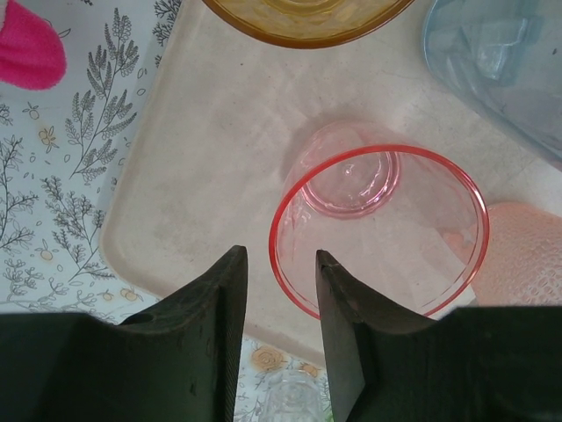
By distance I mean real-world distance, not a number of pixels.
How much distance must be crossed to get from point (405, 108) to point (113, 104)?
171 millimetres

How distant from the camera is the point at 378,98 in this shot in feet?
0.63

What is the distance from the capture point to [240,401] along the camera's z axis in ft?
1.09

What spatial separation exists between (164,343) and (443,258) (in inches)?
9.21

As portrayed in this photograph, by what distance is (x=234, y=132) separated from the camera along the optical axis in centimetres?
20.6

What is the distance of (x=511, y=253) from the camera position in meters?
0.17

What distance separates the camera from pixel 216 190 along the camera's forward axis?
0.23 metres

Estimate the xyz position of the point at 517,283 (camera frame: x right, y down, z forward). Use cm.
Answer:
(11.4, 3.4, 16.2)

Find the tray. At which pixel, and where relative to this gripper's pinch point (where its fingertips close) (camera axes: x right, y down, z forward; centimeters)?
(203, 158), offset (-4.8, -5.2, 6.6)

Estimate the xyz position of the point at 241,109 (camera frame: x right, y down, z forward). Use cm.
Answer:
(-2.1, -5.9, 20.0)

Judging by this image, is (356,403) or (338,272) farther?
(338,272)

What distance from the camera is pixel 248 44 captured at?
0.18 m

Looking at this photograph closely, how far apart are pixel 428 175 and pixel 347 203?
52mm

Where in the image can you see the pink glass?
[379, 230]

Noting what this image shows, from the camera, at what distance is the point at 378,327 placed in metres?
0.06

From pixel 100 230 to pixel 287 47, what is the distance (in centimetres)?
18.9

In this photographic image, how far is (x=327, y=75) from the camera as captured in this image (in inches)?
7.42

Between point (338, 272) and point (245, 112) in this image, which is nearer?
point (338, 272)

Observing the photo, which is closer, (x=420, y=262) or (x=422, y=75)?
(x=422, y=75)
